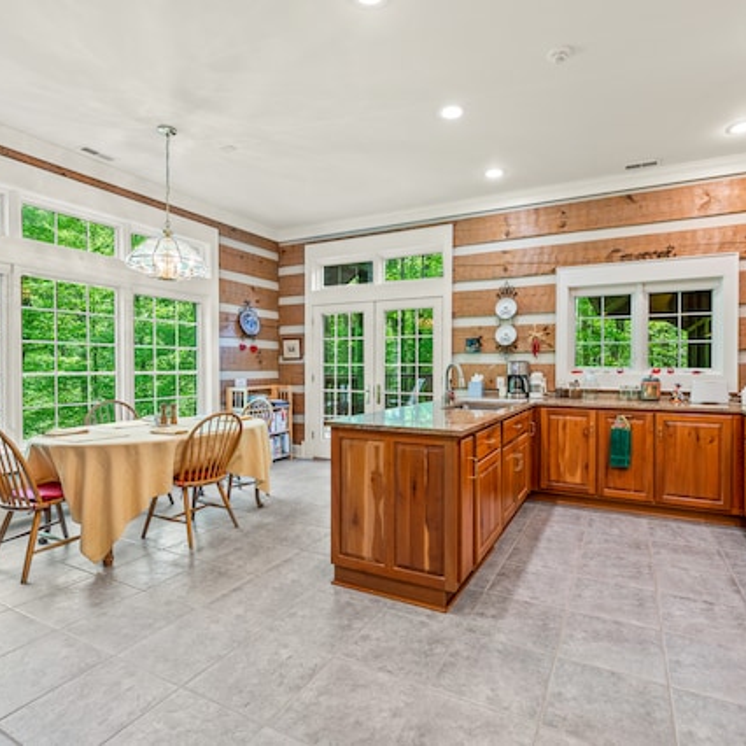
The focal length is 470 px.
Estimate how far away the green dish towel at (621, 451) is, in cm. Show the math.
Edges: (620, 427), (619, 469)
Actual size ≈ 34.9 cm
Apparent size = √((620 − 619)² + (469 − 427)²) = 42 px
Distance from the camera = focal length × actual size ÷ apparent size = 470 × 34.9 ÷ 42 = 390.5 cm
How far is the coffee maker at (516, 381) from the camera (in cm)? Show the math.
Edges: (518, 360), (518, 397)
Actual size ≈ 36.9 cm
Apparent size = 397 − 360 = 37 px
Distance from the camera = focal length × actual size ÷ apparent size = 470 × 36.9 ÷ 37 = 468.7 cm
